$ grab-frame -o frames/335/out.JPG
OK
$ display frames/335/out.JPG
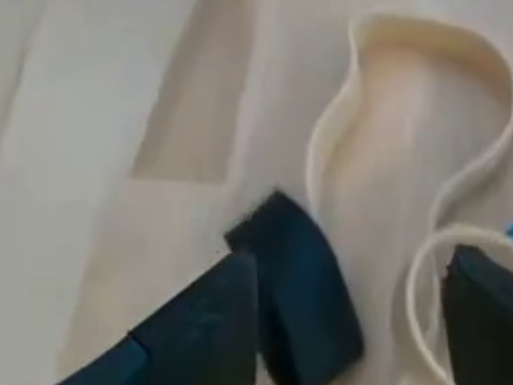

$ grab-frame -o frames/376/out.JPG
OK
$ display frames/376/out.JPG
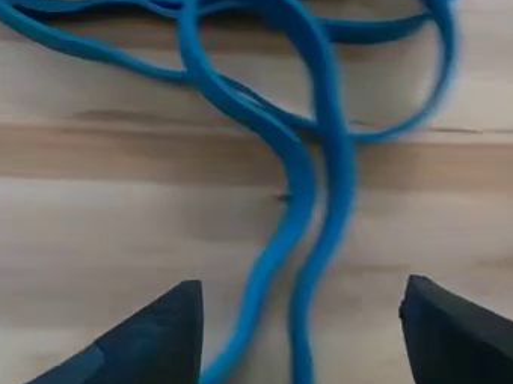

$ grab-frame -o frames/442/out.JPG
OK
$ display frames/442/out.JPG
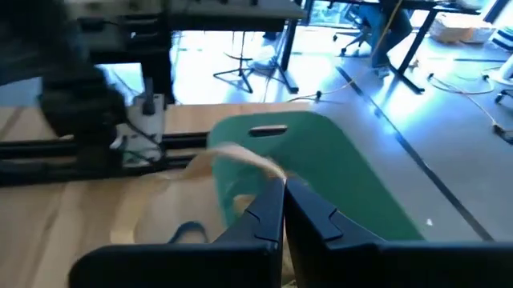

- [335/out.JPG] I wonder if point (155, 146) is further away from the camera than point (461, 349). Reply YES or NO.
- YES
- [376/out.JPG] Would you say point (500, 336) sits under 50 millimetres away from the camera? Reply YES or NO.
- NO
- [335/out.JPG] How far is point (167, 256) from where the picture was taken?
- 189 millimetres
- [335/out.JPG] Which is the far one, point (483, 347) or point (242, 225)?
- point (242, 225)
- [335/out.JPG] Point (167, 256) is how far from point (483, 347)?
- 117 millimetres
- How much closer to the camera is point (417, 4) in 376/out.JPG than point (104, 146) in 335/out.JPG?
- 35 millimetres
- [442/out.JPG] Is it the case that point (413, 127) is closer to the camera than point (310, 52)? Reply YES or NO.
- YES
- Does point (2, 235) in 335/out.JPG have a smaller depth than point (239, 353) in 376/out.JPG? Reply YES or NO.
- NO
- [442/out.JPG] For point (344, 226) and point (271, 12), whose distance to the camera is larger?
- point (271, 12)
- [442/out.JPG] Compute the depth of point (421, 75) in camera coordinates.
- 2990 millimetres
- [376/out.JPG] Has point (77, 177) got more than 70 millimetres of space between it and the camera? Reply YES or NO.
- YES
